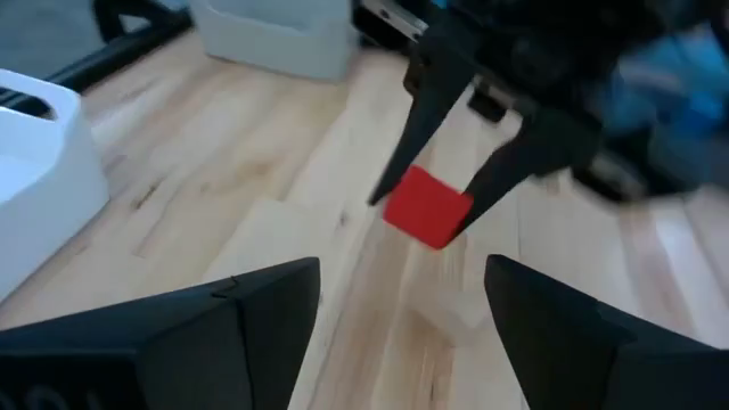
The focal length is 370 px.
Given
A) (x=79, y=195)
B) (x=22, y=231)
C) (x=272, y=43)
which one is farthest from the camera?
(x=272, y=43)

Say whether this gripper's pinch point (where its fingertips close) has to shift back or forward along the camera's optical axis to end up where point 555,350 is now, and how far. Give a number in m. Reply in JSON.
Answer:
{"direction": "back", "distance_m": 0.037}

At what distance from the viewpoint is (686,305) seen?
0.948ft

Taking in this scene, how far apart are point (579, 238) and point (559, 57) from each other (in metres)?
0.217

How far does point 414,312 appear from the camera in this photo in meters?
0.255

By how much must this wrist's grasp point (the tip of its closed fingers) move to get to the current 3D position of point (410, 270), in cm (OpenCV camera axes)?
(2.2, 2.7, 16.9)

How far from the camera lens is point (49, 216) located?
0.234 m

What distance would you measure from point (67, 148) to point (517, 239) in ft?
1.105

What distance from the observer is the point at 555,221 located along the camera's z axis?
336 millimetres

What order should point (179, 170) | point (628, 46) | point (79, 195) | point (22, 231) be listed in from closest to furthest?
point (628, 46) → point (22, 231) → point (79, 195) → point (179, 170)

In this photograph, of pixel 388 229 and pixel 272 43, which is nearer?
pixel 388 229

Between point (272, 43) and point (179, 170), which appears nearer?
point (179, 170)

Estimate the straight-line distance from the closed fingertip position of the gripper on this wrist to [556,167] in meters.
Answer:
0.097

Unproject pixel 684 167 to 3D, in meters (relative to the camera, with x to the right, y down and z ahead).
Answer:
(0.136, -0.018, 0.157)

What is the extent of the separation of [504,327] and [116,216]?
292 mm

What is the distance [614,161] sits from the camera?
0.564 feet

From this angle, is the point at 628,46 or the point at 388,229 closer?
the point at 628,46

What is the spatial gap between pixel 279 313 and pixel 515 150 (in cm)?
13.0

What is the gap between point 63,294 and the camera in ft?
0.760

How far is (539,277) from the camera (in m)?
0.087

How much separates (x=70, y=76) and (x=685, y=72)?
659 millimetres

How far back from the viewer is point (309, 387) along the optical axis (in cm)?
21.3

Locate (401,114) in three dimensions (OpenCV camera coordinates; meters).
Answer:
(0.038, -0.110, 0.427)

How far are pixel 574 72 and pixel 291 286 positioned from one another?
0.496 feet

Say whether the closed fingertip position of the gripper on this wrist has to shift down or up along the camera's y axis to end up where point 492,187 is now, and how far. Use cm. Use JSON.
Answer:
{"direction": "up", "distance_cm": 2.9}

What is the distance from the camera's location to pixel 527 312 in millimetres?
82

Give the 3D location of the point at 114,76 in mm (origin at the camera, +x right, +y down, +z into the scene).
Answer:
(-281, -146, 404)
